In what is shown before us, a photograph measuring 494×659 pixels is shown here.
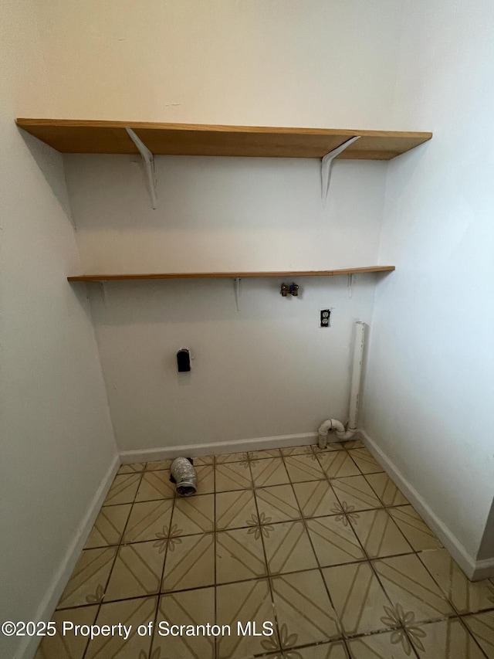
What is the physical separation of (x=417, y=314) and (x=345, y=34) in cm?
133

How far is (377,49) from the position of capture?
126 cm

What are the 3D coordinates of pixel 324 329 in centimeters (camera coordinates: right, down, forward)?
(47, 0, 161)

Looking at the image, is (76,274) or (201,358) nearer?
(76,274)

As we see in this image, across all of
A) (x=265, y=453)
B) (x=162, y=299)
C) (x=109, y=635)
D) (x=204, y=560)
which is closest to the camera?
(x=109, y=635)

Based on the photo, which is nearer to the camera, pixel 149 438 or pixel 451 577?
pixel 451 577

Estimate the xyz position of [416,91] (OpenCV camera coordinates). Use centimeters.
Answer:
(75, -105, 119)

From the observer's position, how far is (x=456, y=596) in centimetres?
102

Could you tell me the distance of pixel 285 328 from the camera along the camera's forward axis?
1.58 metres

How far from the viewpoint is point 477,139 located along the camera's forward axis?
0.94 m

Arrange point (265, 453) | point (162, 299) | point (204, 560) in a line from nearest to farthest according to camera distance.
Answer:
1. point (204, 560)
2. point (162, 299)
3. point (265, 453)

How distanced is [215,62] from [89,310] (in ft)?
4.25

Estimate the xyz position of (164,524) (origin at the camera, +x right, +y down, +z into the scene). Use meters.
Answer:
(-0.40, 0.95, 1.31)

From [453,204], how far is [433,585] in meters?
1.49

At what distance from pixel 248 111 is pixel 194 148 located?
0.33 m

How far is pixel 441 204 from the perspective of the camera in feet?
3.60

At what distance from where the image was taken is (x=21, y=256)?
929 millimetres

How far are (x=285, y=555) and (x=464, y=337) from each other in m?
1.17

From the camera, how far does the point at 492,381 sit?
0.93m

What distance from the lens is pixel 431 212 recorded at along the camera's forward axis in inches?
45.4

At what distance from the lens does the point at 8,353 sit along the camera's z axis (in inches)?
33.4

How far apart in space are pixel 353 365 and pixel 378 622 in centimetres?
110

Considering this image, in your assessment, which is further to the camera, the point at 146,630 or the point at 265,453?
the point at 265,453
